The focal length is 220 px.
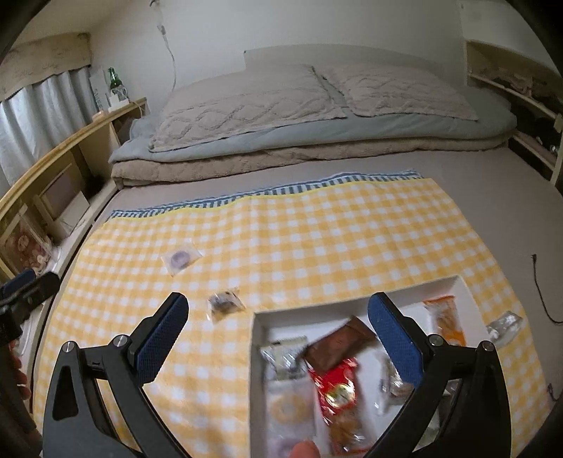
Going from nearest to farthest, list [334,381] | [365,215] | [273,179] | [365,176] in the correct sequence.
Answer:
[334,381] → [365,215] → [365,176] → [273,179]

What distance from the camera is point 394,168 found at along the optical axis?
0.55 m

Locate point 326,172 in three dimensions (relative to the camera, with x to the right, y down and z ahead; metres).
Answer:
(0.141, -0.169, 0.584)

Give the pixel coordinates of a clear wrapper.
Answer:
(505, 326)

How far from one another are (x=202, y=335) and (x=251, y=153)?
1.749ft

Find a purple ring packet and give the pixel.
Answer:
[180,259]

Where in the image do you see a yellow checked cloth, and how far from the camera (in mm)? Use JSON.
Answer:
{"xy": [316, 239], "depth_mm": 382}

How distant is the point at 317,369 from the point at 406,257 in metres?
0.24

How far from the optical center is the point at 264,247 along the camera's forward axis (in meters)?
0.39

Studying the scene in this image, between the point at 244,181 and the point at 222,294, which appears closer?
the point at 222,294

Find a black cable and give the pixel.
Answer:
[534, 258]

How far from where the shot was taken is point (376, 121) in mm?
587

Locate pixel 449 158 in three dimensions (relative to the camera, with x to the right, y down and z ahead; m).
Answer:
(0.618, -0.265, 0.558)

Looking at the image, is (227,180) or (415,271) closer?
(415,271)

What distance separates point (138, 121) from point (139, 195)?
439 mm

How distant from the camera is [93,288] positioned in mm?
333

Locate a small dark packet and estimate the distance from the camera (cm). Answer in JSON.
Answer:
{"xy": [225, 303], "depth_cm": 30.4}

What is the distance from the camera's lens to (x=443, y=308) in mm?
225

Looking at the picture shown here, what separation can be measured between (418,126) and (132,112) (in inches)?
49.92

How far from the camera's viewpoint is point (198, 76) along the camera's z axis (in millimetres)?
818

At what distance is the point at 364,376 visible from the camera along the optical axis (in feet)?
0.68

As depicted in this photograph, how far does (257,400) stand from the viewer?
0.19 meters
